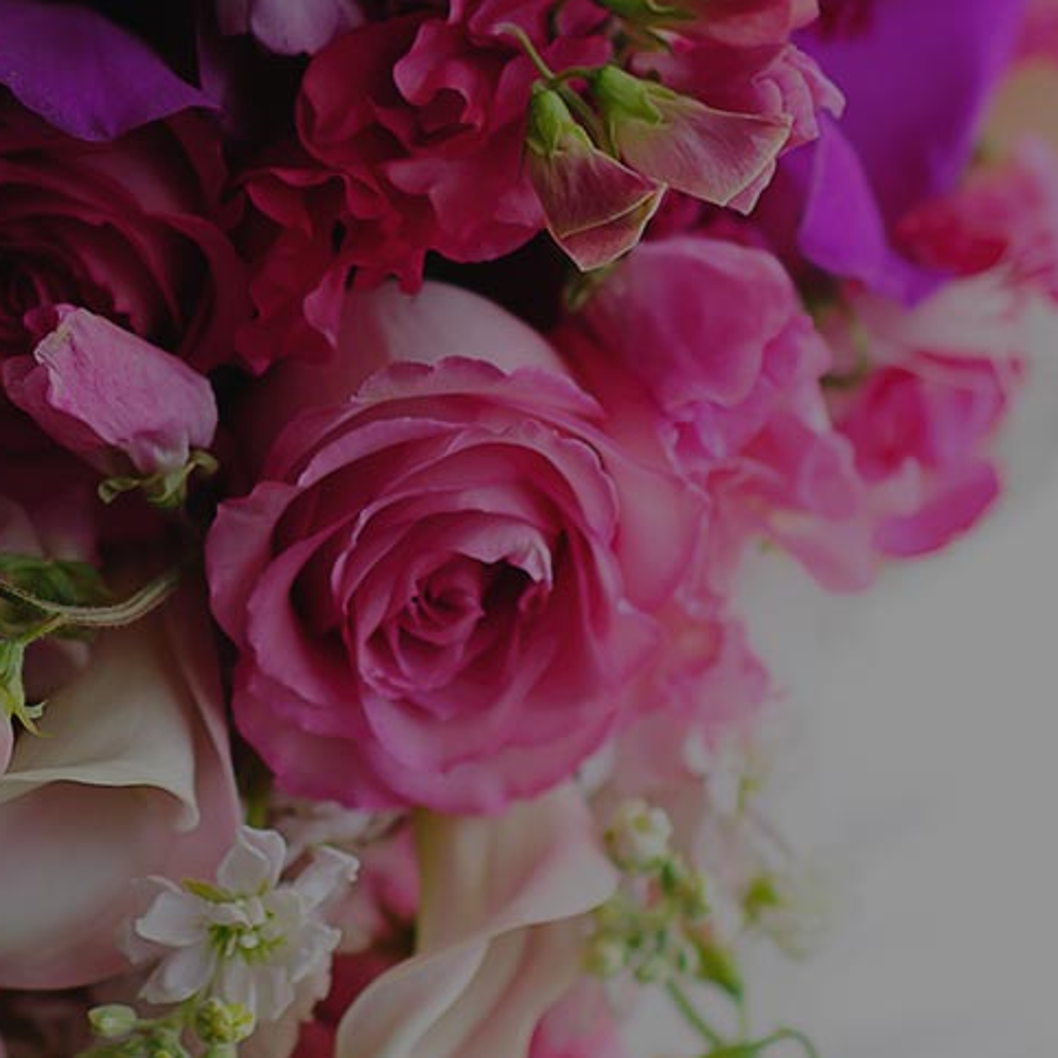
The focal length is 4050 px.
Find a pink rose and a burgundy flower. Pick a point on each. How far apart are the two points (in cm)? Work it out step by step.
Pink rose: pixel (444, 563), depth ≈ 44.3 cm
Burgundy flower: pixel (9, 279), depth ≈ 46.4 cm
Difference in the image plane ≈ 5.7 cm
Depth difference = 46.4 - 44.3 = 2.1 cm
Total distance = √(difference in the image plane² + depth difference²) = √(5.7² + 2.1²) = 6.1 cm
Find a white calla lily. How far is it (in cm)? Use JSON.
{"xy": [448, 995], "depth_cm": 46.1}
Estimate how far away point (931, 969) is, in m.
0.644
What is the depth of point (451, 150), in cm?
45.0
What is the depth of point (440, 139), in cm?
45.2
